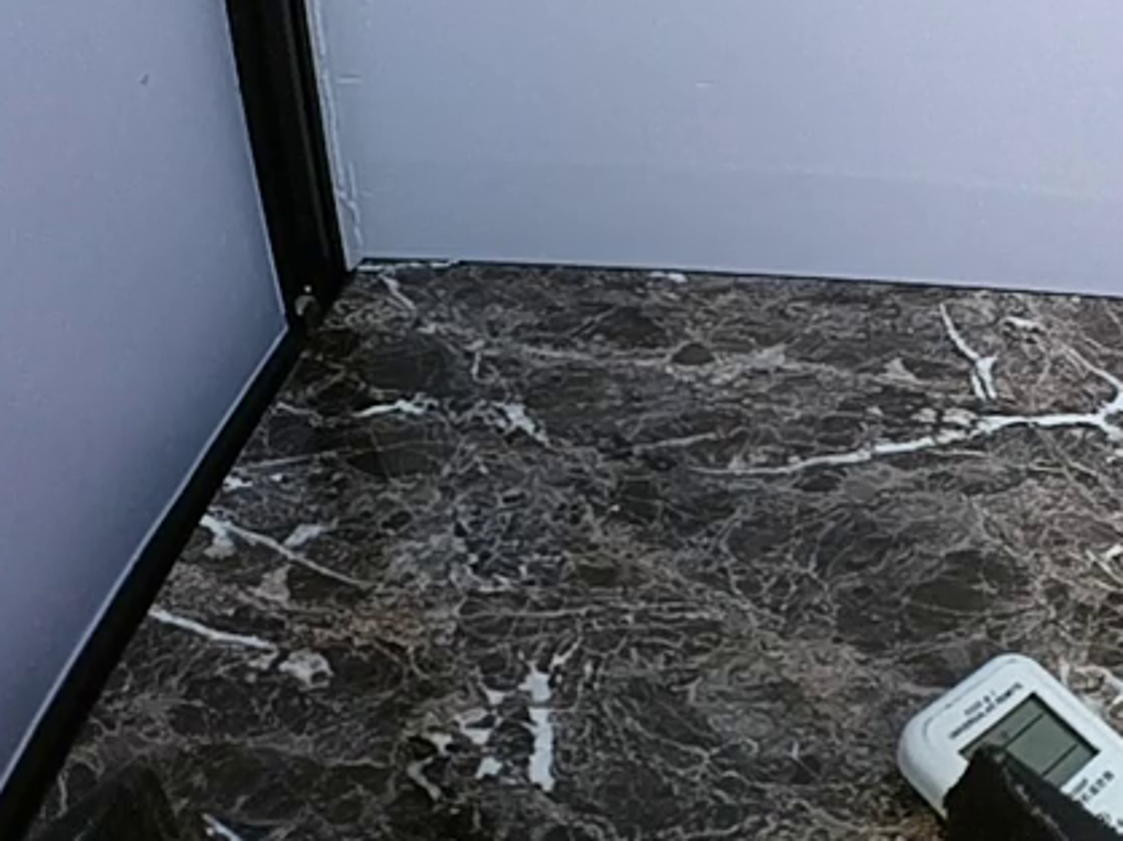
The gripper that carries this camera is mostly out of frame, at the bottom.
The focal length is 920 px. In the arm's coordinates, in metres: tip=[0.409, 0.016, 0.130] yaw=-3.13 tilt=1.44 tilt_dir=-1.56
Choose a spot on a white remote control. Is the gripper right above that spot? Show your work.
White remote control: at (1011, 707)
Spot straight below the gripper: below the image
Gap right in the image ~ 0.112 m
Gap up in the image ~ 0.072 m
Image right, in the arm's axes = (cos(yaw), sin(yaw)) = (cos(-3.13), sin(-3.13)) = (-1.000, -0.012)
Image up, in the arm's axes = (-sin(yaw), cos(yaw)) = (0.012, -1.000)
Move = gap right * image right + gap up * image up = 0.112 * (-1.000, -0.012) + 0.072 * (0.012, -1.000) = (-0.111, -0.073) m
Target = tip + move = (0.409, 0.016) + (-0.111, -0.073) = (0.298, -0.057) m
Length of the move = sqrt((-0.111)**2 + (-0.073)**2) = 0.133 m
Lined up (within 0.02 m)? 0.133 >= 0.02, so no
